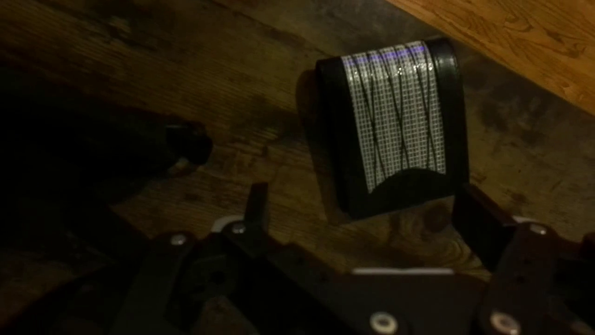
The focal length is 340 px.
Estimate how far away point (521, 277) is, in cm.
8.6
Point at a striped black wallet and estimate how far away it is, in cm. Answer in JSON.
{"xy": [391, 87], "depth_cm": 22.5}
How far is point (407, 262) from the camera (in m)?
0.293
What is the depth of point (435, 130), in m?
0.236
